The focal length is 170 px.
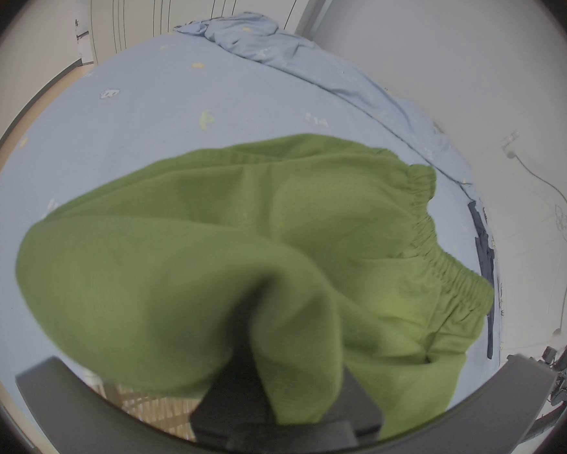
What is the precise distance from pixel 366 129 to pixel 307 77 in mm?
203

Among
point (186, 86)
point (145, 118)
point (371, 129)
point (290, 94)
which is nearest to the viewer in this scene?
point (145, 118)

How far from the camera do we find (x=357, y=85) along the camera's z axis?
14.74 inches

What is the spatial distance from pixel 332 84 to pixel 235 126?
0.34 meters

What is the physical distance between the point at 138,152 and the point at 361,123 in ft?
1.45

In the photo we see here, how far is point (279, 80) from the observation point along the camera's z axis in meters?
0.30

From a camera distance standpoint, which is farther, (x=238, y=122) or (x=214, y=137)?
(x=238, y=122)

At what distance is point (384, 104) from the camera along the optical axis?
40.2 centimetres

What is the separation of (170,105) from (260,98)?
0.498 ft

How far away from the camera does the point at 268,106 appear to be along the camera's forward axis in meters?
0.25

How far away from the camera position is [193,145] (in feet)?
0.58

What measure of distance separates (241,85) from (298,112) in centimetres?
12.6

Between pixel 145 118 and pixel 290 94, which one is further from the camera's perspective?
pixel 290 94

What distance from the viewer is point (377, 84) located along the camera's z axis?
1.303 ft

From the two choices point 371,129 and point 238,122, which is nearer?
point 238,122

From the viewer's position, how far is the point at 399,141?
0.40 m

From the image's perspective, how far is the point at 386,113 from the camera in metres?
0.41

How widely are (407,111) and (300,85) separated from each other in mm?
406

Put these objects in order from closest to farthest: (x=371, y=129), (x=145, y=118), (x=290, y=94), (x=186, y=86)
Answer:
1. (x=145, y=118)
2. (x=186, y=86)
3. (x=290, y=94)
4. (x=371, y=129)

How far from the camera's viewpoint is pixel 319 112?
0.961 feet

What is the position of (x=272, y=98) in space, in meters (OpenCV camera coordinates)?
(-0.020, -0.239, 0.263)

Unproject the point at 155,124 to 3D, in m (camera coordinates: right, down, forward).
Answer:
(-0.173, -0.138, 0.170)

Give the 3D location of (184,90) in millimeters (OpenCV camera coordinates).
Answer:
(-170, -234, 210)
